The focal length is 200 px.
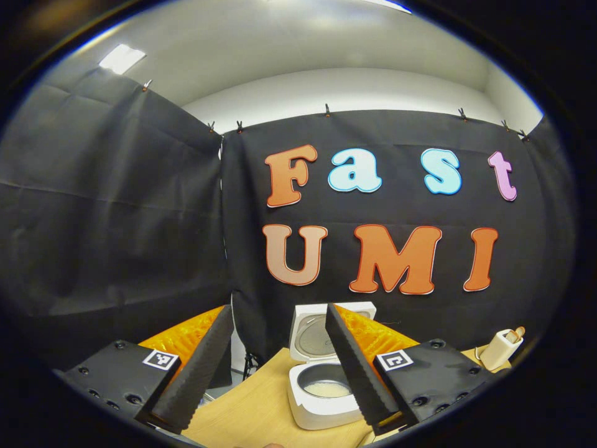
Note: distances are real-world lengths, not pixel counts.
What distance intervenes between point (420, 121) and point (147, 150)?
4.058 ft

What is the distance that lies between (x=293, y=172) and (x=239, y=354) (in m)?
1.31

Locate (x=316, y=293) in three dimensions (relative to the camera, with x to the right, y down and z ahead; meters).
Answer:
(0.085, 0.353, 0.843)

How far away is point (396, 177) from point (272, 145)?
0.67 meters

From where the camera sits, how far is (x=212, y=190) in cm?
101.0

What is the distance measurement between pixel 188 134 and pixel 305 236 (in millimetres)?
852

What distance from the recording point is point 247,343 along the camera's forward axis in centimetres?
99.2

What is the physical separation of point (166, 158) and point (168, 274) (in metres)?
0.57

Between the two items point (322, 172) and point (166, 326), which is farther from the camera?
point (322, 172)

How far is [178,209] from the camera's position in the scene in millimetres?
756

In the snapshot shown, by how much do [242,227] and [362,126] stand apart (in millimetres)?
868

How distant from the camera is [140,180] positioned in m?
0.56

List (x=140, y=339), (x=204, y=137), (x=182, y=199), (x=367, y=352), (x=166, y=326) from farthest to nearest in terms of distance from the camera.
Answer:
(x=204, y=137) → (x=182, y=199) → (x=166, y=326) → (x=140, y=339) → (x=367, y=352)

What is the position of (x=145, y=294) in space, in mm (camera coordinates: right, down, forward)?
(-552, 295, 526)

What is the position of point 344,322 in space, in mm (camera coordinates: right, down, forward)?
(32, 75, 116)

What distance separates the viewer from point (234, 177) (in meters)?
1.09

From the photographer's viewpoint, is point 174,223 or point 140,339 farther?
point 174,223

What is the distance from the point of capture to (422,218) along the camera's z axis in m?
0.68

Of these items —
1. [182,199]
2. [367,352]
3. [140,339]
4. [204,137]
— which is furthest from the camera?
[204,137]

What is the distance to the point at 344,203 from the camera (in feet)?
2.70

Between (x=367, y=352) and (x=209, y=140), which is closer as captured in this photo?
(x=367, y=352)

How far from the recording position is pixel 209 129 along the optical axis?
1.01 metres

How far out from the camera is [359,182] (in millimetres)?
806
